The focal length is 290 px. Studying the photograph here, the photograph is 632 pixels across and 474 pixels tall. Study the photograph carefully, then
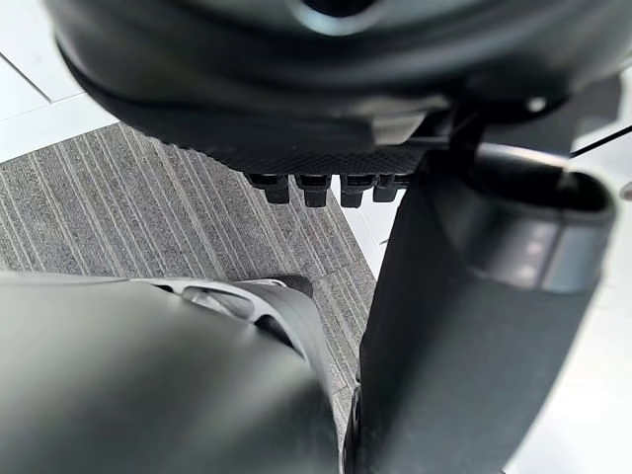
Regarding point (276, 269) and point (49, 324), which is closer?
point (49, 324)

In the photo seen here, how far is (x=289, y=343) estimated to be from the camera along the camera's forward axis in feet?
0.420

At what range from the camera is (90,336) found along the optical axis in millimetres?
70

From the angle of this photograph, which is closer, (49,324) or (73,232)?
(49,324)

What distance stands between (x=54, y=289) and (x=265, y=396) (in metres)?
0.078

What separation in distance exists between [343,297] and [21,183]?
0.629 metres

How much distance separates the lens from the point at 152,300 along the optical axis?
9.3 centimetres

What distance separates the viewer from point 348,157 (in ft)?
0.216

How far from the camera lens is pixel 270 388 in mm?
78

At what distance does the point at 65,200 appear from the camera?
536mm

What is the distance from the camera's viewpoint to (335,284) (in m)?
0.618

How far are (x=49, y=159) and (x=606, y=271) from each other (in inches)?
31.47

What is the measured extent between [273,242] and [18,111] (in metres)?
0.440

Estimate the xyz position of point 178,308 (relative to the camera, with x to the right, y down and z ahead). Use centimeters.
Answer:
(-4.4, 1.7, 8.7)

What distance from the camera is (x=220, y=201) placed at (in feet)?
1.935

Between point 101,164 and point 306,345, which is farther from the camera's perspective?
point 101,164

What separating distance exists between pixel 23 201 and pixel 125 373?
0.688m

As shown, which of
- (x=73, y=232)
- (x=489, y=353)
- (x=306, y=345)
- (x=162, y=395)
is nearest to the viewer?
(x=489, y=353)

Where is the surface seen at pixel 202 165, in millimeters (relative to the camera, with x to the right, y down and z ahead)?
(-253, -171, 590)

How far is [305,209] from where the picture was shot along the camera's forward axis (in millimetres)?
622

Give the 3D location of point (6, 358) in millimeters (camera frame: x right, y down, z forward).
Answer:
(-78, 26, 69)

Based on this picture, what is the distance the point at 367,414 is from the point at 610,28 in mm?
75

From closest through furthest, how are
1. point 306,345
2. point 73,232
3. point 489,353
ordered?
point 489,353
point 306,345
point 73,232
